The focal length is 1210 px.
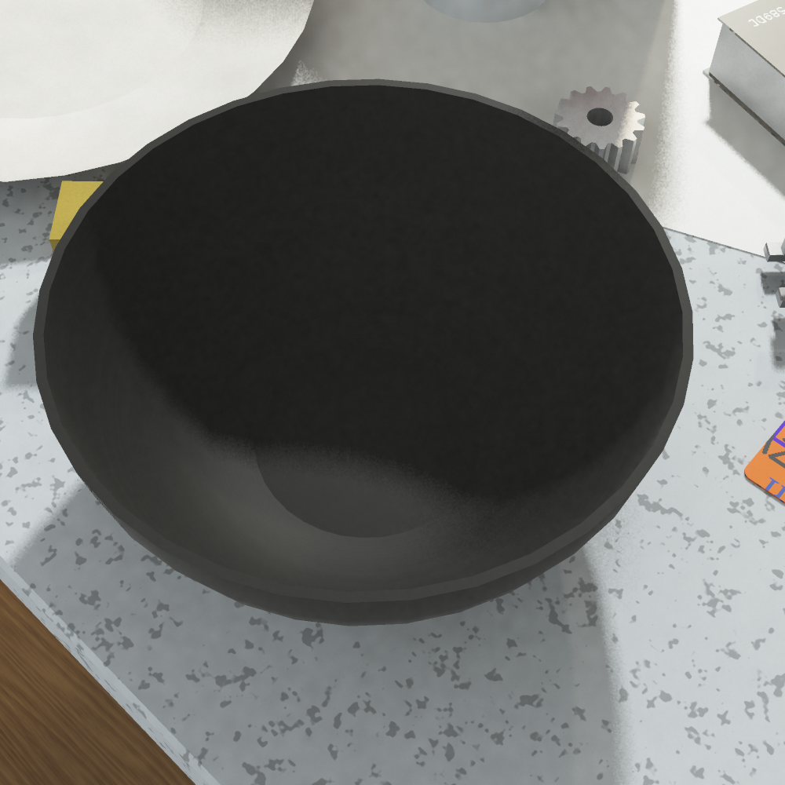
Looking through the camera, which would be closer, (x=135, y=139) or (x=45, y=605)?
(x=45, y=605)

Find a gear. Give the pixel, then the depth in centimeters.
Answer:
(603, 125), 49.2 centimeters

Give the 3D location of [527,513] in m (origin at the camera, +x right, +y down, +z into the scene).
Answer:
(0.043, 0.038, 0.383)

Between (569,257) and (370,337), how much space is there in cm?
7.8

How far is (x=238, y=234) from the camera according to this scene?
0.424m

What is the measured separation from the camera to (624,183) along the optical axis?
14.96 inches

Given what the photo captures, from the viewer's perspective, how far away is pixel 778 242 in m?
0.458

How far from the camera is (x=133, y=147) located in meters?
0.469

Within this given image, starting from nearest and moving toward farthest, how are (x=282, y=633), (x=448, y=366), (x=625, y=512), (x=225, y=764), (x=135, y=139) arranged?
(x=225, y=764)
(x=282, y=633)
(x=625, y=512)
(x=448, y=366)
(x=135, y=139)

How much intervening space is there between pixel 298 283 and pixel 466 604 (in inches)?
6.40

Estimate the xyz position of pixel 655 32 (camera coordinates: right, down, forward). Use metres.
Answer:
(0.117, -0.160, 0.540)

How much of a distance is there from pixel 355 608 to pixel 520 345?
14.8cm

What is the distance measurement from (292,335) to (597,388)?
112mm

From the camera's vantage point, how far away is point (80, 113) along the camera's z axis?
0.501 m

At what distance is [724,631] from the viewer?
1.245 ft

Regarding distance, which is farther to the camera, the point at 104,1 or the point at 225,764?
the point at 104,1

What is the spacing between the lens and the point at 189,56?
0.520m

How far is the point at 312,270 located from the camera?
1.433 feet
